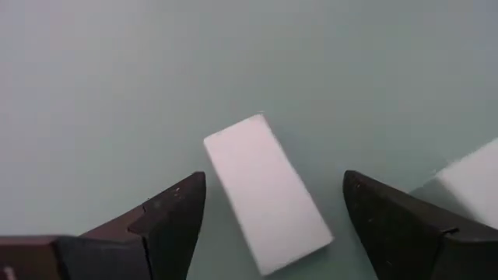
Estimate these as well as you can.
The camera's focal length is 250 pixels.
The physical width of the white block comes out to 2.8 cm.
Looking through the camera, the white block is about 9.5 cm away.
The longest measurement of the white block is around 5.7 cm.
